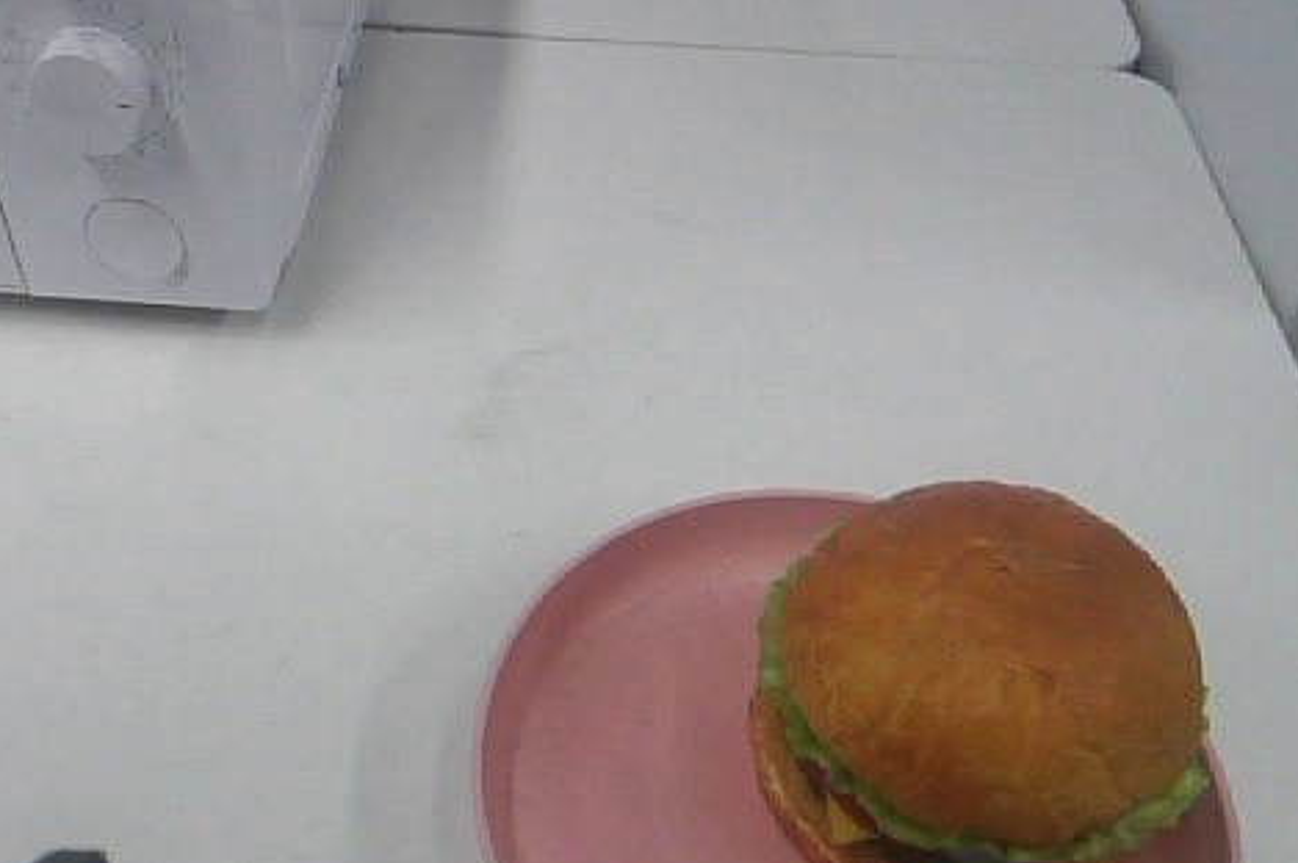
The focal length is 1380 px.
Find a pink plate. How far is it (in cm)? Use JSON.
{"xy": [629, 833], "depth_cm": 39.7}
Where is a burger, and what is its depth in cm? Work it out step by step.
Position in the image: (983, 690)
Opposite edges: (755, 744), (1200, 655)
Span in the image = √((1200 - 755)² + (744 - 655)²) = 454 px
True span ≈ 11.5 cm
Depth = focal length × true span / span in the image = 1380 × 11.5 / 454 = 35.0 cm
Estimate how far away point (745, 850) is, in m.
0.394
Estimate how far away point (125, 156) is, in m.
0.476
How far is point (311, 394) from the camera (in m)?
0.520
